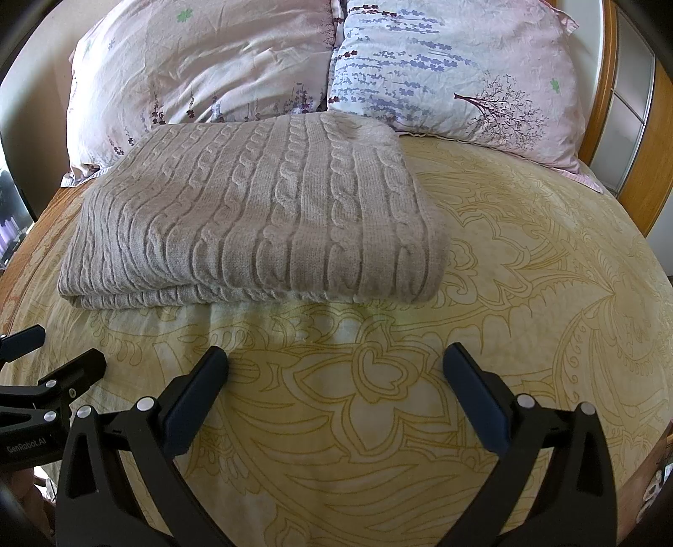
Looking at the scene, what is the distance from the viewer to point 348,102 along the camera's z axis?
258mm

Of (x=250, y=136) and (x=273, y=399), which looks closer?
(x=273, y=399)

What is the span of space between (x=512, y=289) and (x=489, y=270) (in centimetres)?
2.0

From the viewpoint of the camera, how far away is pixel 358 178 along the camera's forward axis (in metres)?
0.128

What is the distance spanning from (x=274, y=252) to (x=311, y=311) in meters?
0.043

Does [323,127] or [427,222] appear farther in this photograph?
[323,127]

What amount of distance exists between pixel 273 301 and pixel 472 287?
112 millimetres

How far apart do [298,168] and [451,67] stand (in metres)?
0.249

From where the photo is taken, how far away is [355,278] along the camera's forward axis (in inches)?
3.84

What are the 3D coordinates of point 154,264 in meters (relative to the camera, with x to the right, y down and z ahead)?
(-0.082, -0.005, 0.096)

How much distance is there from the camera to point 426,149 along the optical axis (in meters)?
0.250

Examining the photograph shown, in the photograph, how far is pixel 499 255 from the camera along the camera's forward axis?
15.4 cm

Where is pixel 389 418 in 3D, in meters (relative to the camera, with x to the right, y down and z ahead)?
(0.022, 0.059, 0.095)

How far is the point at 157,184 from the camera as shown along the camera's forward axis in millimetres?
126

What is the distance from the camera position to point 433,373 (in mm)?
108

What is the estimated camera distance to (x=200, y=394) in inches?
3.13

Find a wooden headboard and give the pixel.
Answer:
(601, 84)

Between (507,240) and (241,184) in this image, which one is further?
(507,240)
